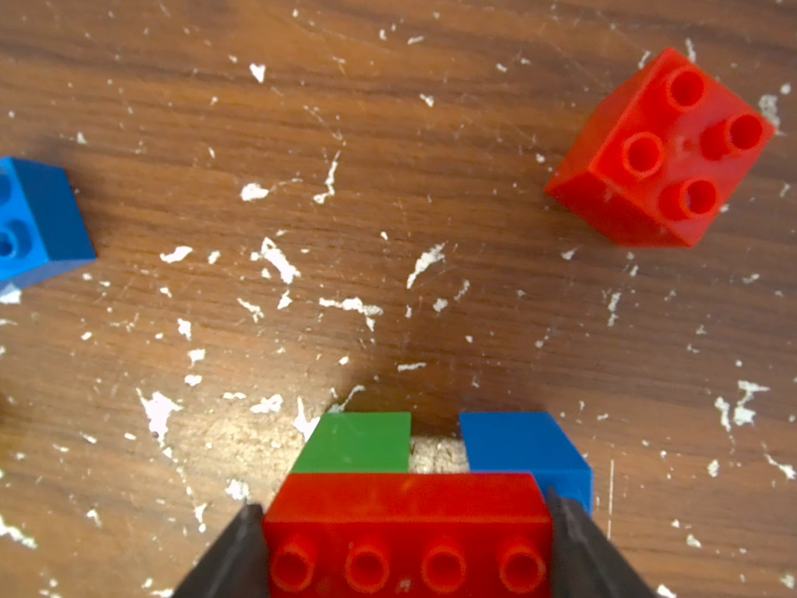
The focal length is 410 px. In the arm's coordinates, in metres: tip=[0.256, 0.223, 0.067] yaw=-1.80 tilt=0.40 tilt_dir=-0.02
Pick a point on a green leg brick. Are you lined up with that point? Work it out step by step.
Green leg brick: pixel (358, 440)
Going straight down, the gripper lands at: (398, 530)
Gap right in the image ≈ -0.014 m
Gap up in the image ≈ 0.008 m
Image right, in the arm's axes = (cos(yaw), sin(yaw)) = (cos(-1.80), sin(-1.80)) = (-0.227, -0.974)
Image up, in the arm's axes = (-sin(yaw), cos(yaw)) = (0.974, -0.227)
Move = gap right × image right + gap up × image up = -0.014 × (-0.227, -0.974) + 0.008 × (0.974, -0.227) = (0.011, 0.012) m
New position = tip + move = (0.256, 0.223) + (0.011, 0.012) = (0.267, 0.235) m
Distance to move = √(0.011² + 0.012²) = 0.016 m
Lined up (within 0.02 m)? 0.016 < 0.02, so yes
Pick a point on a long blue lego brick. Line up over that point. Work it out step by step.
Long blue lego brick: pixel (514, 440)
Going straight down, the gripper lands at: (398, 530)
Gap right in the image ≈ 0.032 m
Gap up in the image ≈ 0.008 m
Image right, in the arm's axes = (cos(yaw), sin(yaw)) = (cos(-1.80), sin(-1.80)) = (-0.227, -0.974)
Image up, in the arm's axes = (-sin(yaw), cos(yaw)) = (0.974, -0.227)
Move = gap right × image right + gap up × image up = 0.032 × (-0.227, -0.974) + 0.008 × (0.974, -0.227) = (0.001, -0.033) m
New position = tip + move = (0.256, 0.223) + (0.001, -0.033) = (0.257, 0.190) m
Distance to move = √(0.001² + (-0.033)²) = 0.033 m
Lined up already (within 0.02 m)? 0.033 ≥ 0.02, so no
